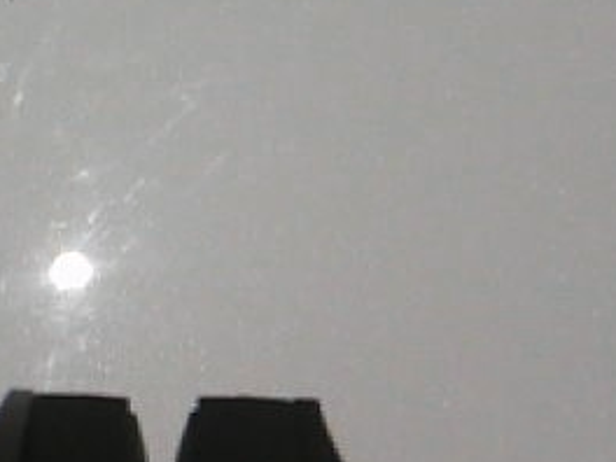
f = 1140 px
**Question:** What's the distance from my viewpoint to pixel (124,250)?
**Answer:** Approx. 29.7 centimeters.

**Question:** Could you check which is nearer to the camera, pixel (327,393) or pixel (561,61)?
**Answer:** Pixel (327,393).

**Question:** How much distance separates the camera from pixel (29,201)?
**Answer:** Approx. 30.1 centimeters.

